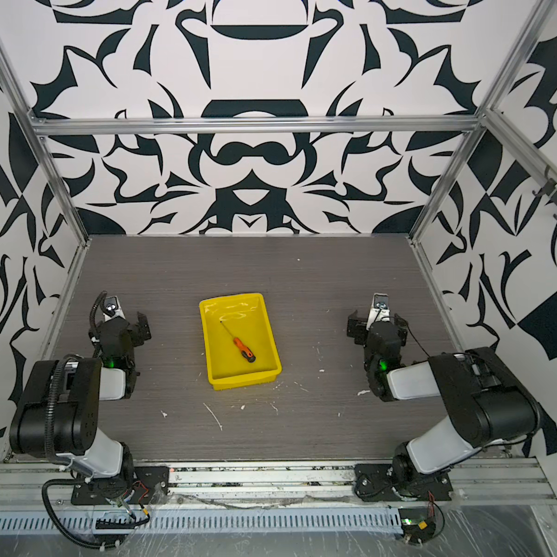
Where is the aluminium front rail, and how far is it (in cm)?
(521, 483), 76.6 cm
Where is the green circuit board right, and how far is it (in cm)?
(417, 527), 71.2 cm
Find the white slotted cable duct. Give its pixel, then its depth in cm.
(355, 521), 71.6 cm
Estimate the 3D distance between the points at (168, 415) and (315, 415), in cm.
35.5
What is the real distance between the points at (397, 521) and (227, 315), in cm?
60.3
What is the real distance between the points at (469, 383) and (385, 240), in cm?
82.3
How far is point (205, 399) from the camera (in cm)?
88.5
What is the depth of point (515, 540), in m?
0.691
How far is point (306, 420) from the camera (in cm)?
84.8
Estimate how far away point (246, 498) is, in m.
0.745
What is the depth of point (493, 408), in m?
0.464
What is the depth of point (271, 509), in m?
0.727
